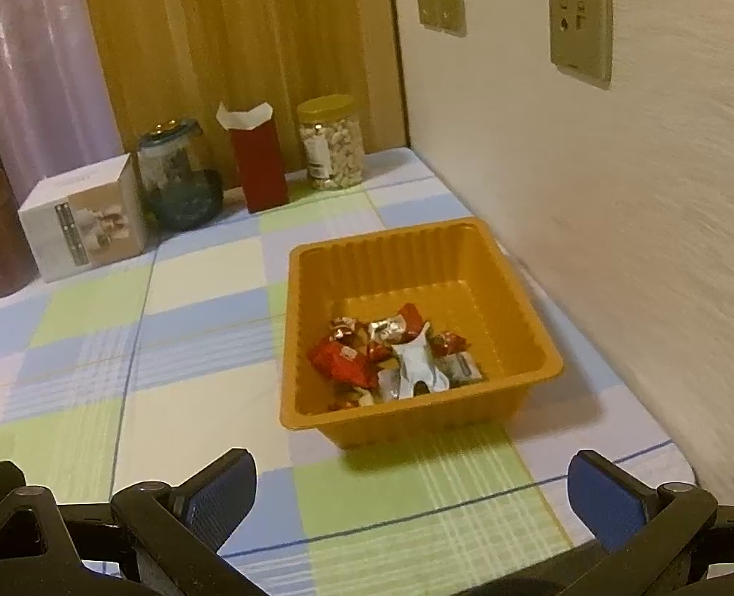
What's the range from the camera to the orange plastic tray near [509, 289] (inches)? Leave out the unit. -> 18.6
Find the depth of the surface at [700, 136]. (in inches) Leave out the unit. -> 11.2
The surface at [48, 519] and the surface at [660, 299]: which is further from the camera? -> surface at [660, 299]
